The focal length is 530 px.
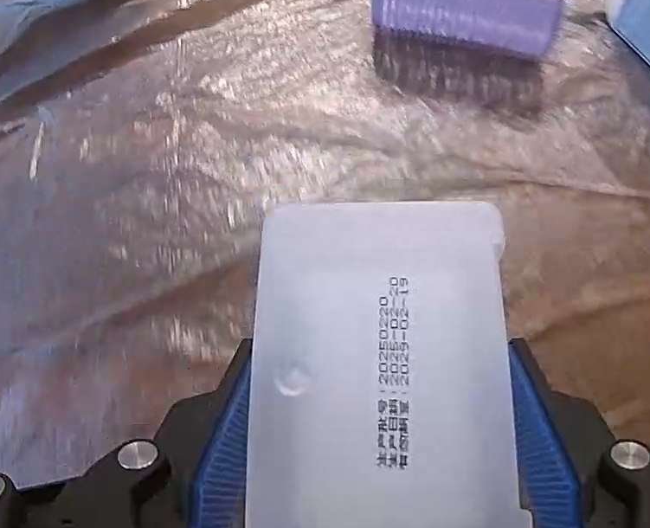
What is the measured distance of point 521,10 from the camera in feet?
0.520

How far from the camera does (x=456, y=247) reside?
3.99 inches

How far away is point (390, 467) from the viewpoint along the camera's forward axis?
0.084 m

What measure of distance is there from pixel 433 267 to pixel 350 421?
33 mm

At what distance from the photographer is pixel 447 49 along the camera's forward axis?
18.6 centimetres

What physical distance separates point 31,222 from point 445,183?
0.136 meters

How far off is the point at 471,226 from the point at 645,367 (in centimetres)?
7.8

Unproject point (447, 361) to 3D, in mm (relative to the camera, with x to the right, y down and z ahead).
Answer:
(21, 17, 91)

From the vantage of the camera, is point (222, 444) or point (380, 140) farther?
point (380, 140)

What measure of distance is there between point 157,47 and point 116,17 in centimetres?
3.5

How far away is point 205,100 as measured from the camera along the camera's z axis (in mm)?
179

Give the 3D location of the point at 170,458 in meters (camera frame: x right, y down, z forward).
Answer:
(-0.025, 0.031, 0.079)

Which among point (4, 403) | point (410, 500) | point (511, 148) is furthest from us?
point (511, 148)

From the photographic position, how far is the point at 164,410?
0.134 m

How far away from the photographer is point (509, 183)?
159 millimetres

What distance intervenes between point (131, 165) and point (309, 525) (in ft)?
0.427

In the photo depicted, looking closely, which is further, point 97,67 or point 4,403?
point 97,67

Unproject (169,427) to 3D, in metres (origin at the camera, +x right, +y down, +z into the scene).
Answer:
(-0.027, 0.028, 0.086)

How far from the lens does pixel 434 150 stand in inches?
6.52

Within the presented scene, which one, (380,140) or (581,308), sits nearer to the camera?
(581,308)

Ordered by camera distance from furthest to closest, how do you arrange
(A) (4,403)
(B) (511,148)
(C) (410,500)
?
1. (B) (511,148)
2. (A) (4,403)
3. (C) (410,500)

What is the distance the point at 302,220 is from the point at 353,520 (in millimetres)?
57

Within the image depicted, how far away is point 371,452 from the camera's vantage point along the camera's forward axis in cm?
8.5
